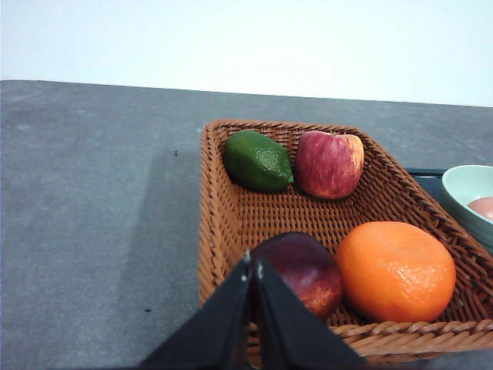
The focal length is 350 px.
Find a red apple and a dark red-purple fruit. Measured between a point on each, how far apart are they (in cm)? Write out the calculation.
Red apple: at (329, 163), depth: about 33.9 cm
Dark red-purple fruit: at (302, 271), depth: about 20.5 cm
Difference across the image: about 8.3 cm
Depth difference = 33.9 - 20.5 = 13.4 cm
Straight-line distance = sqrt(difference across the image^2 + depth difference^2) = sqrt(8.3^2 + 13.4^2) = 15.8 cm
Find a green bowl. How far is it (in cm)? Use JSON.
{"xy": [471, 189], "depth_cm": 37.7}
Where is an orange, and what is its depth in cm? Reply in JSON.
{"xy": [394, 270], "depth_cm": 21.5}
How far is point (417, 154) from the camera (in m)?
0.543
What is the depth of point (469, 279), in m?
0.238
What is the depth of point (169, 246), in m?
0.309
